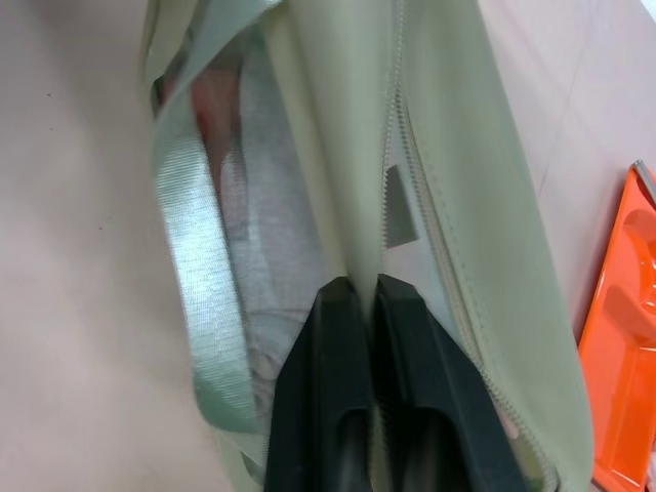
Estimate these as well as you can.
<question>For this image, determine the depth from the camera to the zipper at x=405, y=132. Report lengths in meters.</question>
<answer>0.110 m.</answer>
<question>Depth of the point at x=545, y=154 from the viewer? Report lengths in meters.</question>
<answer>Depth: 0.394 m.</answer>
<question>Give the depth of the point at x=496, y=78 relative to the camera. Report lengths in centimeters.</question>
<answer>Approximately 11.6 cm.</answer>
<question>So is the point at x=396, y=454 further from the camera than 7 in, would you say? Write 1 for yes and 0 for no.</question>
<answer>0</answer>
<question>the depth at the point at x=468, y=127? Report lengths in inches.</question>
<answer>Depth: 4.5 in.</answer>
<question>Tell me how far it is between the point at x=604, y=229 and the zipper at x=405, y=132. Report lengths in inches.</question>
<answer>Roughly 16.3 in.</answer>
